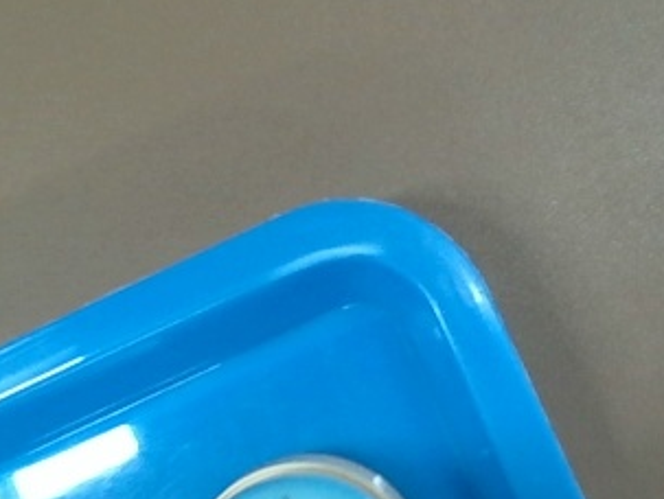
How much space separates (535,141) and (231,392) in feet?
0.36

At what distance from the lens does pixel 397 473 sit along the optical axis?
0.23 metres

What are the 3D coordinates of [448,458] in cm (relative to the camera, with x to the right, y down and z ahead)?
(3.2, 5.7, 22.6)

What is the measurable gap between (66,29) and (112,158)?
39 millimetres

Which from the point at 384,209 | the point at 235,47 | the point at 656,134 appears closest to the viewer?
the point at 384,209

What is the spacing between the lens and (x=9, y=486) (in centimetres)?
24.4

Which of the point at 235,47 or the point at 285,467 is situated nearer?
the point at 285,467

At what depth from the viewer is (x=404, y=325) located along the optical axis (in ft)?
0.74

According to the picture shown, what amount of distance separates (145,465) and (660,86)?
0.18m

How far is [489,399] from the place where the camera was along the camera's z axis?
19.8 cm

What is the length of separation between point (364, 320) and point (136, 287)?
6.1 cm

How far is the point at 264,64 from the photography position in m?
0.25

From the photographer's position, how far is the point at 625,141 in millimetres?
229

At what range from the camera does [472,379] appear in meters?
0.20

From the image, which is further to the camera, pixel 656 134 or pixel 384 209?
pixel 656 134

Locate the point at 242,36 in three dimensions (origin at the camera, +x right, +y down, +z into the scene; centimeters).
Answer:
(-2.4, -5.9, 24.9)

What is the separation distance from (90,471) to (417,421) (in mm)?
93

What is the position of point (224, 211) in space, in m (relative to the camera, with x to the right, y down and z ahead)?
(-0.029, -0.010, 0.244)

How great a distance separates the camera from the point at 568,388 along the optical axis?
22.4 centimetres

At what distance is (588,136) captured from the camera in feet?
0.76

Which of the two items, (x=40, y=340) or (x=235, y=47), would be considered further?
(x=235, y=47)

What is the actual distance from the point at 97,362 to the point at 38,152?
0.07 metres

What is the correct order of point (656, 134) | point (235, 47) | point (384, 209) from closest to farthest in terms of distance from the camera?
1. point (384, 209)
2. point (656, 134)
3. point (235, 47)
